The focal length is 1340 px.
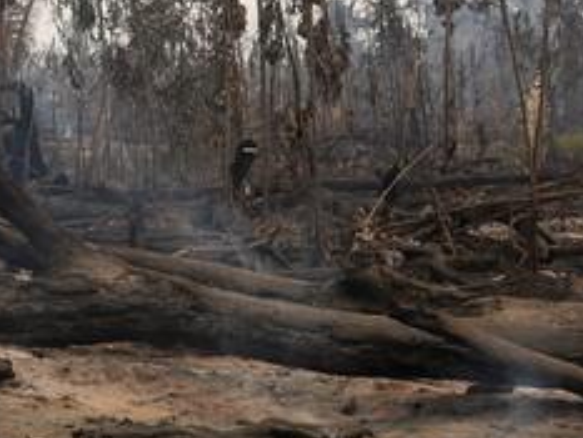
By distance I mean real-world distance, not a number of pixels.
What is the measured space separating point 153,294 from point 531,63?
1837 centimetres

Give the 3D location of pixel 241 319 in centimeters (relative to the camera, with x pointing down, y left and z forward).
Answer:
(34, 17, 458)

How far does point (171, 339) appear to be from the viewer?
15.1 feet

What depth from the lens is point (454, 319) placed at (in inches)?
180

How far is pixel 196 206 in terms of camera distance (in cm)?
960

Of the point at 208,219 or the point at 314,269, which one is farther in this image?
the point at 208,219

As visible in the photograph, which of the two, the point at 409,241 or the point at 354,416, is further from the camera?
the point at 409,241

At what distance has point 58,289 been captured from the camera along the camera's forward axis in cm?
452

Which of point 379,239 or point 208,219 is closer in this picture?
point 379,239

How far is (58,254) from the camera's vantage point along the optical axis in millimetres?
4902

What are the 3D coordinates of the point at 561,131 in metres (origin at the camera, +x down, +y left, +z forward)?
(-1.11, -3.38, 17.35)

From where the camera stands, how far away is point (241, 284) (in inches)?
216

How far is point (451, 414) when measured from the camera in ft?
16.0

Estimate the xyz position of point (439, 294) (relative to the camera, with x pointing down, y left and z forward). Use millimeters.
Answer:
(285, -556, 5185)

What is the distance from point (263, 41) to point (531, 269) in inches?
76.4

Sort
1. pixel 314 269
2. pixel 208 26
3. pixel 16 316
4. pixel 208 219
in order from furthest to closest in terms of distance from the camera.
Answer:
pixel 208 26, pixel 208 219, pixel 314 269, pixel 16 316

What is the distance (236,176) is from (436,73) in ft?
78.2

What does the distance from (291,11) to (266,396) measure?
3.25 metres

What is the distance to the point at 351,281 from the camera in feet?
15.9

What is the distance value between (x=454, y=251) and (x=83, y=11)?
18.5 feet

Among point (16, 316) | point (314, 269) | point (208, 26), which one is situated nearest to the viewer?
point (16, 316)

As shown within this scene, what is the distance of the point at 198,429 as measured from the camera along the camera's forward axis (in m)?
3.81

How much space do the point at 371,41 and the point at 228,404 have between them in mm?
10646
